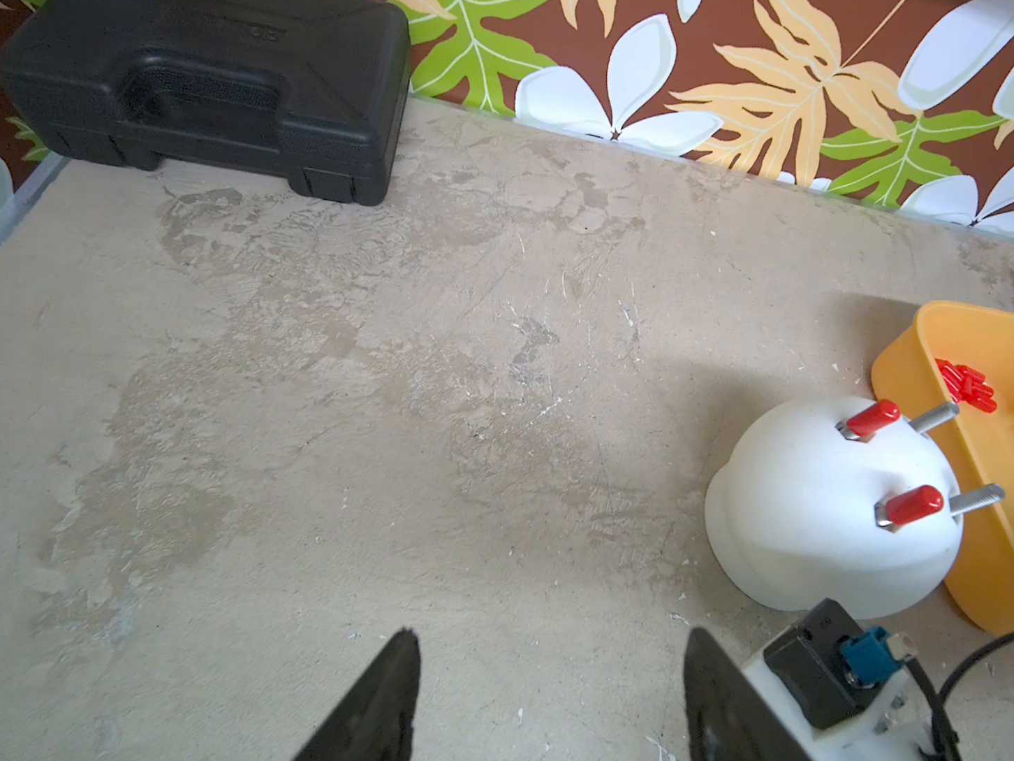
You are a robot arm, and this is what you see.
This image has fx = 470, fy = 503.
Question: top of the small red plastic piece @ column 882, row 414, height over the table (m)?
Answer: 0.133 metres.

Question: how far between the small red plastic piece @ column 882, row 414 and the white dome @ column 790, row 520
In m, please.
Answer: 0.064 metres.

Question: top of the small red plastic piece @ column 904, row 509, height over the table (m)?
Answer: 0.134 metres.

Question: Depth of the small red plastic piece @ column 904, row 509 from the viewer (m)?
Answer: 0.208 metres.

